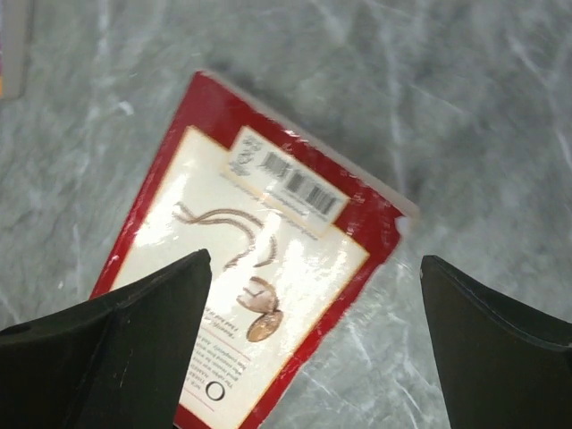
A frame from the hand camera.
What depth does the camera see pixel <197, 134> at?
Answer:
I'd estimate 198 millimetres.
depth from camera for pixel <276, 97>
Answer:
Looks like 197 millimetres.
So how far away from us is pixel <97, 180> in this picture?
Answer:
The depth is 238 millimetres.
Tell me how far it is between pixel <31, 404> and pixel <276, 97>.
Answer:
Somewhere around 162 millimetres.
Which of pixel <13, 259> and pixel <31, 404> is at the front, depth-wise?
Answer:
Pixel <31, 404> sits closer.
